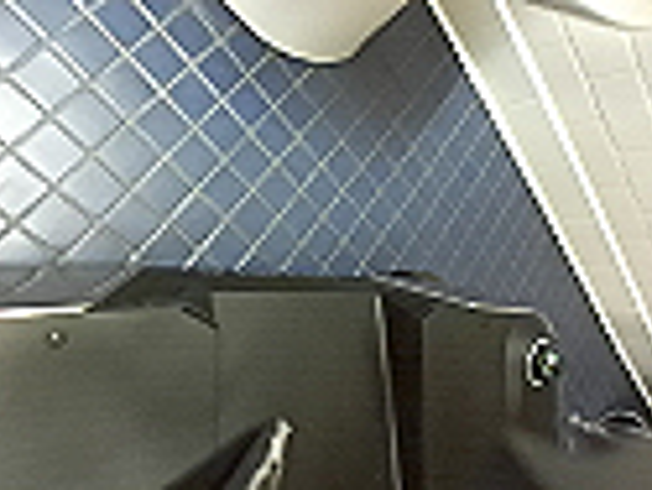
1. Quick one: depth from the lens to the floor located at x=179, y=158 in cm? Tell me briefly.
56.6 cm.
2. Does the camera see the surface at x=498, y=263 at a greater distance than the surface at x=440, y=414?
Yes.
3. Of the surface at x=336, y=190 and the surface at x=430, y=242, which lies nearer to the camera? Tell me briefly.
The surface at x=336, y=190, it seems.
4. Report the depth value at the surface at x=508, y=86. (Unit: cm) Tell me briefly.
Somewhere near 85.4 cm.
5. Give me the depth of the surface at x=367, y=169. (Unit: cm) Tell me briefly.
Somewhere near 73.0 cm.
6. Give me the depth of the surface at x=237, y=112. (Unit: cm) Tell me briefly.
Roughly 60.7 cm from the viewpoint.
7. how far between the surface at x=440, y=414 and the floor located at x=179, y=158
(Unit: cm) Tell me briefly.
They're about 40.7 cm apart.
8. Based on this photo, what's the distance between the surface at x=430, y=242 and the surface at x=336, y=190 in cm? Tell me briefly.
The distance is about 21.8 cm.
